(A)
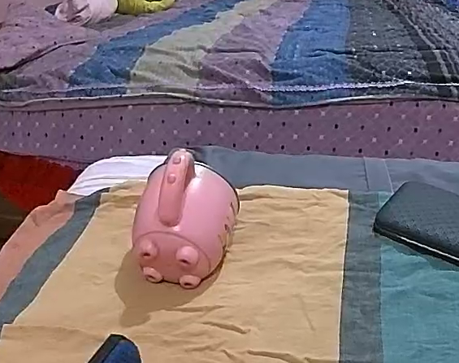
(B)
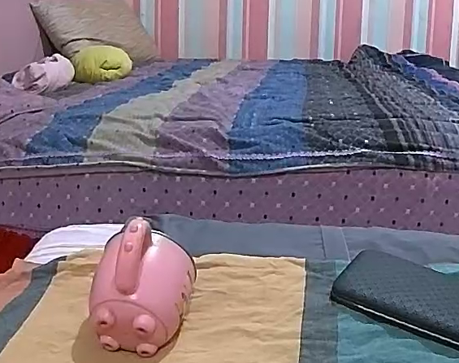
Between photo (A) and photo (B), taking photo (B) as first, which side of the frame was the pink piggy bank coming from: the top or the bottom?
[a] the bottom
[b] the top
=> [a] the bottom
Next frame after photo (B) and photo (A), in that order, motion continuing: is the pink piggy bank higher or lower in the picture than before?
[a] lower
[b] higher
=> [b] higher
